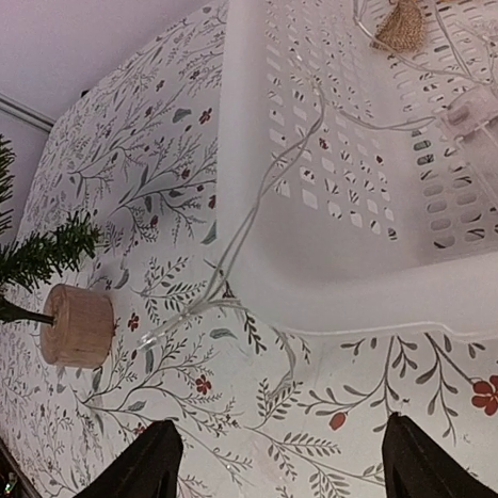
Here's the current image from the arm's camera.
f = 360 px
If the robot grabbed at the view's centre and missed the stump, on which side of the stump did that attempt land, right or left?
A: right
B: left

A

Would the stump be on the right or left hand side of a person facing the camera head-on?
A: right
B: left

A

